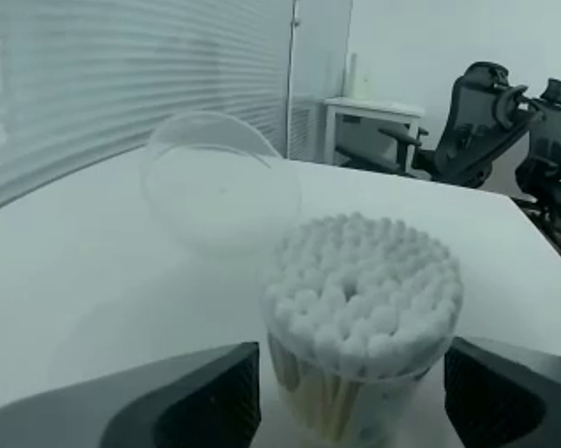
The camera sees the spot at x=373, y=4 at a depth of 152.3 cm.
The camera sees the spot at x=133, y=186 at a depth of 31.6 cm.
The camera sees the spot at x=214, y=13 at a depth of 54.3 cm.
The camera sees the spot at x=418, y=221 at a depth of 23.2 cm.
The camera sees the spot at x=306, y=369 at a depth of 6.9 cm.
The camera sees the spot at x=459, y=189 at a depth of 29.9 cm.
